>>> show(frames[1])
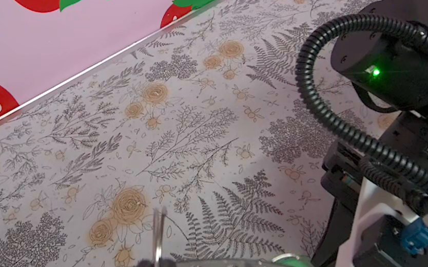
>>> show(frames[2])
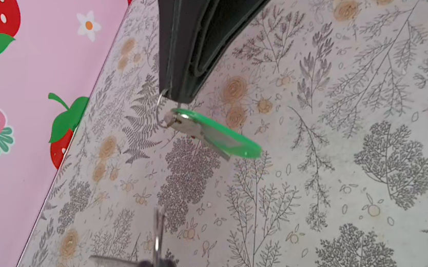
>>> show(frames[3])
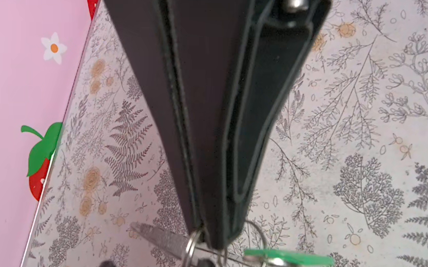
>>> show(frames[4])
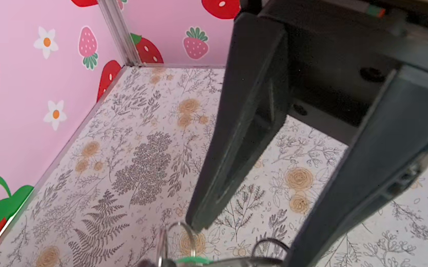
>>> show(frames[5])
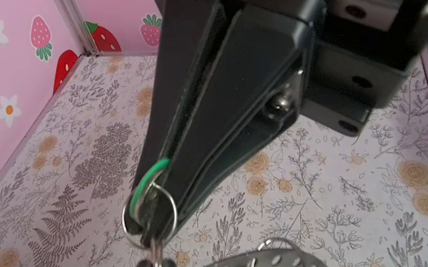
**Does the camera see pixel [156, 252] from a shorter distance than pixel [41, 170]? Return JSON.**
{"estimate": true}

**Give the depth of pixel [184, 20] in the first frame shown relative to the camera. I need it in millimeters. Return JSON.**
{"estimate_mm": 639}

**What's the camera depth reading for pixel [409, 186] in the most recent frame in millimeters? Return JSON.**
{"estimate_mm": 508}

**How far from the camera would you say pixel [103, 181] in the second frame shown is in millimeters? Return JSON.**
{"estimate_mm": 538}

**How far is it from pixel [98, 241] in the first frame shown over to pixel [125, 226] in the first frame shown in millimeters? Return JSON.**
{"estimate_mm": 32}

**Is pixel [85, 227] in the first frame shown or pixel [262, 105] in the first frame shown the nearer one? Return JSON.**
{"estimate": "pixel [85, 227] in the first frame shown"}

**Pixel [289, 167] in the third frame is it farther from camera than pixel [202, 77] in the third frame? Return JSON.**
{"estimate": true}

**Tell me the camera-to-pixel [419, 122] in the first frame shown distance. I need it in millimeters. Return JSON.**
{"estimate_mm": 282}

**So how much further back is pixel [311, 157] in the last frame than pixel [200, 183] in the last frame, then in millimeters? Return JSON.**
{"estimate_mm": 433}

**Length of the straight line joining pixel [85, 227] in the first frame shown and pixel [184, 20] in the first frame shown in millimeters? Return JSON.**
{"estimate_mm": 398}

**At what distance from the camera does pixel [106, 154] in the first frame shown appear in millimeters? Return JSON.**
{"estimate_mm": 456}

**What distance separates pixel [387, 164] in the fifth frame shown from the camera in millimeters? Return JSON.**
{"estimate_mm": 531}

